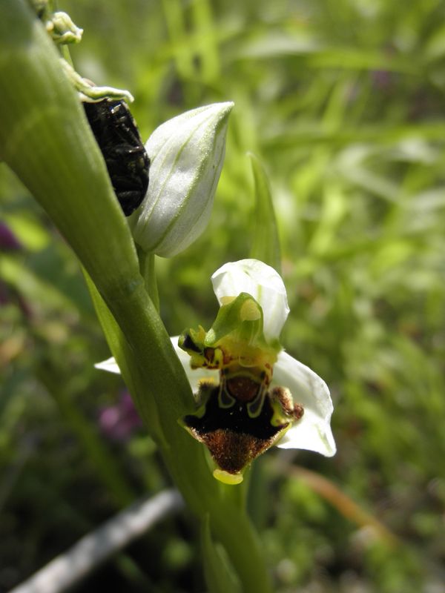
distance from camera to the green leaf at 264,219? I'd estimate 99mm.
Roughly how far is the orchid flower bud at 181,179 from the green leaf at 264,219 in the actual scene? Straight line: 15mm.
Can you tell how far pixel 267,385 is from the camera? Depth: 95mm.
